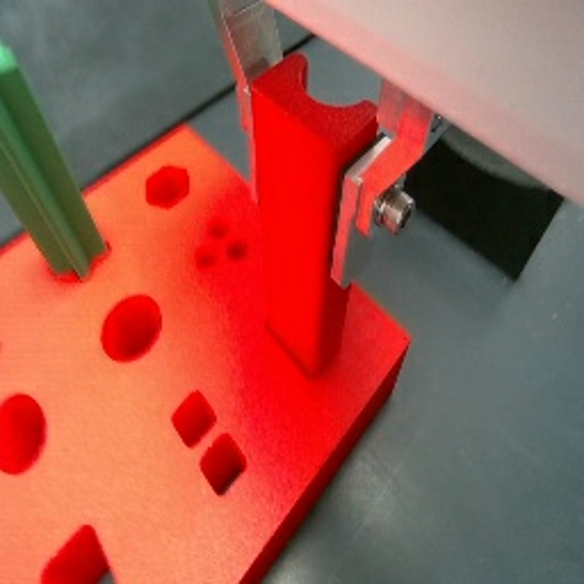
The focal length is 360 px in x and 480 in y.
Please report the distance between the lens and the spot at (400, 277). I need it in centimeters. 28.8 centimetres
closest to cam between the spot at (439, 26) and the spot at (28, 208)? The spot at (439, 26)
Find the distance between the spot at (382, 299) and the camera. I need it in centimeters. 27.8 centimetres
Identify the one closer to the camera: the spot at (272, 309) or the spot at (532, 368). The spot at (272, 309)
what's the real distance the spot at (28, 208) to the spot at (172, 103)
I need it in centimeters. 21.7 centimetres
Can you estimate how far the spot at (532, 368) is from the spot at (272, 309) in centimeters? 19.3 centimetres
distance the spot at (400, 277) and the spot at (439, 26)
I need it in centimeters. 23.3 centimetres
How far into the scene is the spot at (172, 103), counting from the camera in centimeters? 38.2 centimetres
